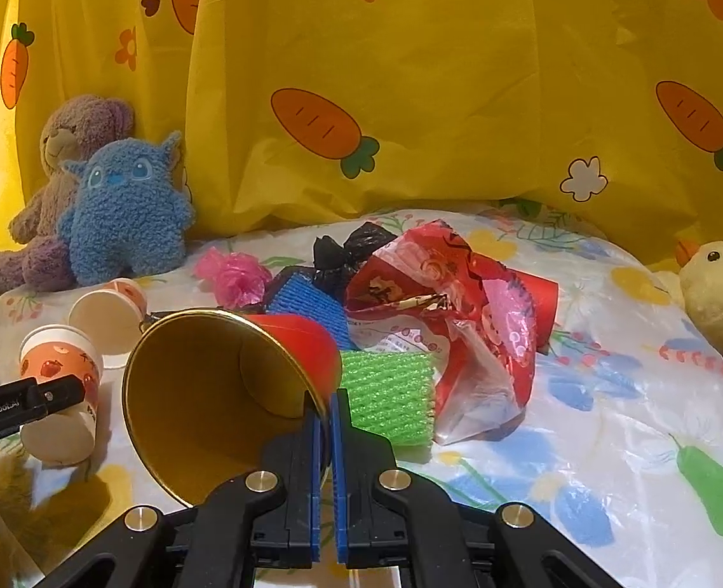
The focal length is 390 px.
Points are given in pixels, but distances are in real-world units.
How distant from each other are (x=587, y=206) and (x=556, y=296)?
26.2cm

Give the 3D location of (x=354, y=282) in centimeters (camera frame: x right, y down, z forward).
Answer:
(-0.4, -0.7, 25.2)

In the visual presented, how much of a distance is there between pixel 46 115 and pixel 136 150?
0.333 metres

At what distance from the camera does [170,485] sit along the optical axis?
0.112 metres

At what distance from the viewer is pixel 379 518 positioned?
0.070 meters

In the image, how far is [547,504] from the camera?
0.554 ft

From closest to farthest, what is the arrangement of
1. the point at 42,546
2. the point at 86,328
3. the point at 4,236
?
the point at 42,546, the point at 86,328, the point at 4,236

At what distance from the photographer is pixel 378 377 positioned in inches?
8.17

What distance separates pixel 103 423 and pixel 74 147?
503 mm

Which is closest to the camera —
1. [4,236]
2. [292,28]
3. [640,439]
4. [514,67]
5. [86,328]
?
[640,439]

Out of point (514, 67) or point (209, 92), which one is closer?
point (514, 67)

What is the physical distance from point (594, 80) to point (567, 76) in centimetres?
6.8

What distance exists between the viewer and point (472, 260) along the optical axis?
0.750 ft

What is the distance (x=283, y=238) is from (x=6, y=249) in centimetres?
57.1

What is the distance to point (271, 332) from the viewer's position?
0.110 meters

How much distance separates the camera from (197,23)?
35.6 centimetres

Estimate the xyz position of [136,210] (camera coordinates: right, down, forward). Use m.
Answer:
(-0.281, -0.110, 0.430)

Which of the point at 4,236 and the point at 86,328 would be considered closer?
the point at 86,328

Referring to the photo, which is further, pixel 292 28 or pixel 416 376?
pixel 292 28

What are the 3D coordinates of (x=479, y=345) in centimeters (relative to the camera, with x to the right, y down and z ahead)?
(6.4, 2.7, 20.2)

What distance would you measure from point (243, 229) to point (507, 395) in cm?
41.8

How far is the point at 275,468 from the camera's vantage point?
0.084 meters

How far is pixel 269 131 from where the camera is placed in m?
0.485
